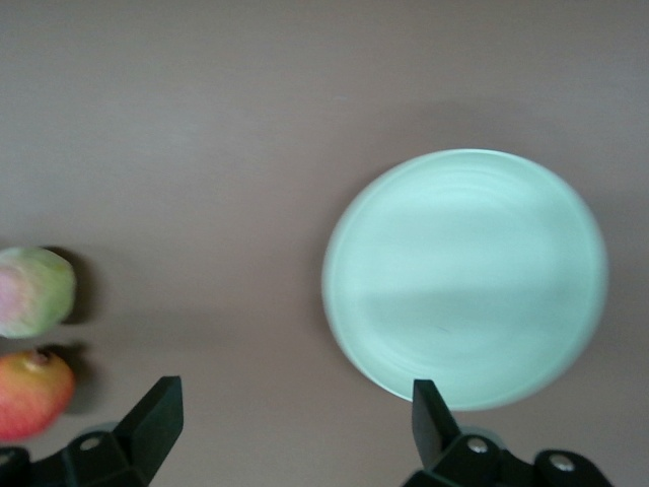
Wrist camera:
From the camera's viewpoint, the closer of the spot at x=150, y=400 and the apple at x=30, y=392 is the spot at x=150, y=400.
From the lens, the pale fruit at x=32, y=291 is about 318 mm away.
From where the picture was taken, the green plate at x=466, y=274 is about 343 mm away.
distance from the green plate at x=466, y=274 to the spot at x=349, y=270 is roughly 103 mm
Seen from the camera, the spot at x=274, y=443 lies at a depth of 387 mm.
